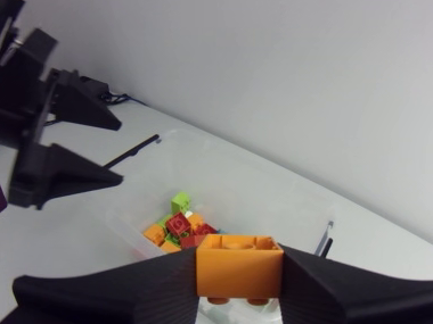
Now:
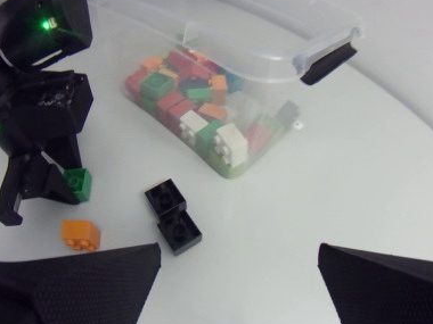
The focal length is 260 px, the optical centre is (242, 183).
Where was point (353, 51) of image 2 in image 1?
[331, 240]
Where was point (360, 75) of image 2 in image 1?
[335, 196]
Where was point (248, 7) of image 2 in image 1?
[235, 186]
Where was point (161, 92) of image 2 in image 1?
hidden
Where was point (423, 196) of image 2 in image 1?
hidden
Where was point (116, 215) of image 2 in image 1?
out of view
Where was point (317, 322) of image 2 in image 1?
out of view
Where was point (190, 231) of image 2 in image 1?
out of view
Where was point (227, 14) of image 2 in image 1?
[215, 188]
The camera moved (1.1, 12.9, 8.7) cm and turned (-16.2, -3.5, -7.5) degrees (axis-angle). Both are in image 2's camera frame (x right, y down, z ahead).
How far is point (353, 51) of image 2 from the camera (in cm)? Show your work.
Same point in image 1: (331, 240)
Lens distortion: too large to triangulate
Depth by eye ≈ 20.6 cm
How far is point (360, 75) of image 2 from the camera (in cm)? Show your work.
Same point in image 1: (335, 196)
Lens distortion: too large to triangulate
Depth by eye ≈ 47.8 cm
